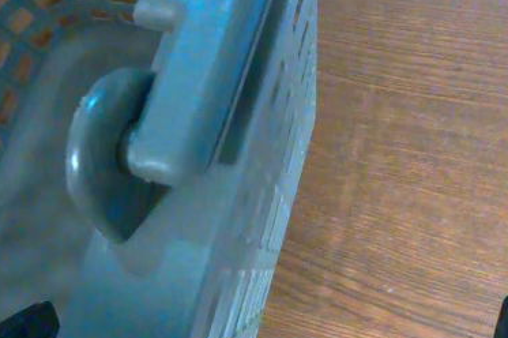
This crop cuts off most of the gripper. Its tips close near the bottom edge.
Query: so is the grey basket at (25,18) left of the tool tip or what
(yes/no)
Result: yes
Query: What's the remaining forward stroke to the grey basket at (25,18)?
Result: around 29.2cm
